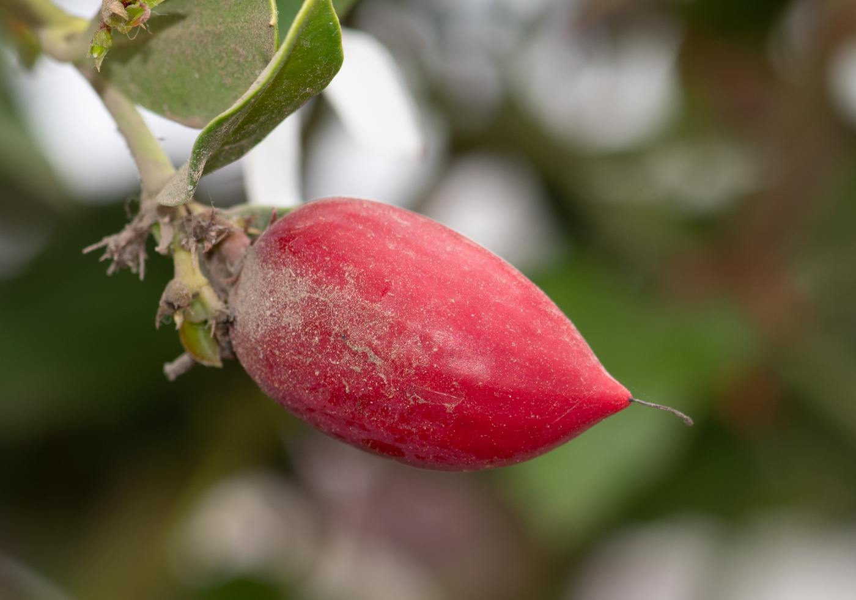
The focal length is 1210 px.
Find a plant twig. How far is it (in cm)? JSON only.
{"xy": [135, 137], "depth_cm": 12.0}
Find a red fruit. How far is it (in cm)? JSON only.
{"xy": [411, 341], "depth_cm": 11.0}
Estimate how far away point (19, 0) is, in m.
0.131
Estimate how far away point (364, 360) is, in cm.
11.1
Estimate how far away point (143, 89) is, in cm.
12.7
